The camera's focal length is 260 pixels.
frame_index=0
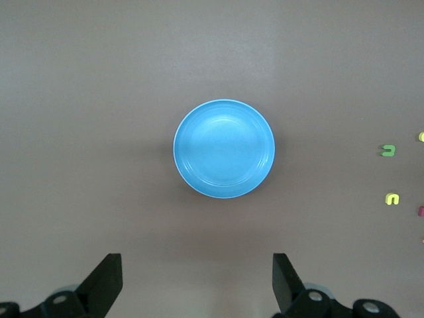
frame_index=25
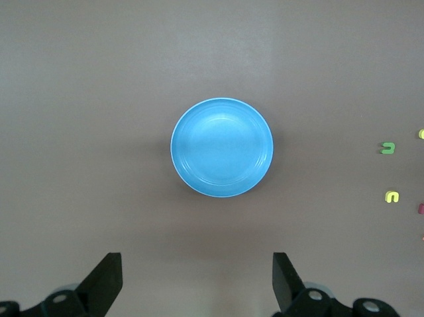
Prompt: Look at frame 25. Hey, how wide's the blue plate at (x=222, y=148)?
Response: 19.6 cm

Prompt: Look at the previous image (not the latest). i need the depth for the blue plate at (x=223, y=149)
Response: 51.7 cm

